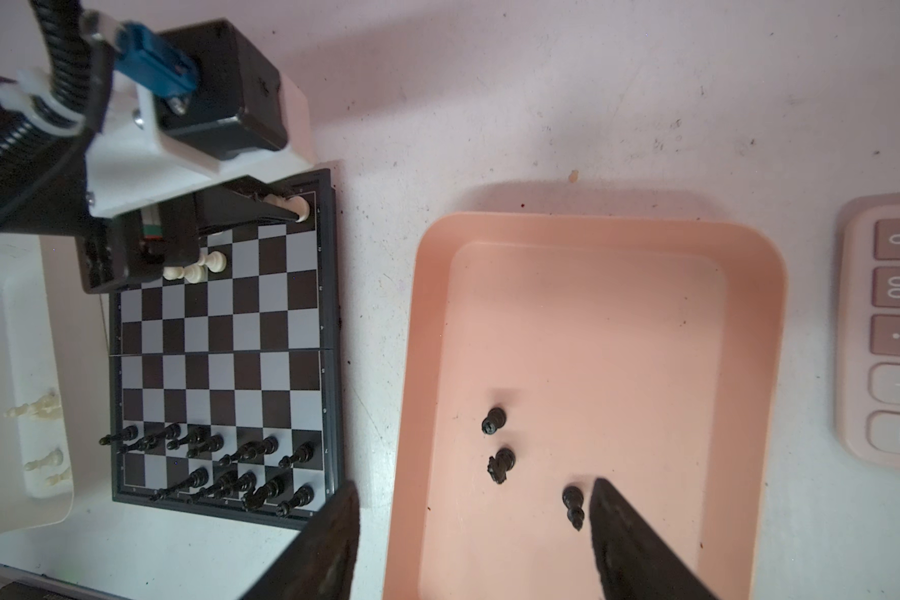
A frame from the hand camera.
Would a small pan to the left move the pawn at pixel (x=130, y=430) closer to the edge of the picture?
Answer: no
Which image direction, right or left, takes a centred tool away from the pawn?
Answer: right
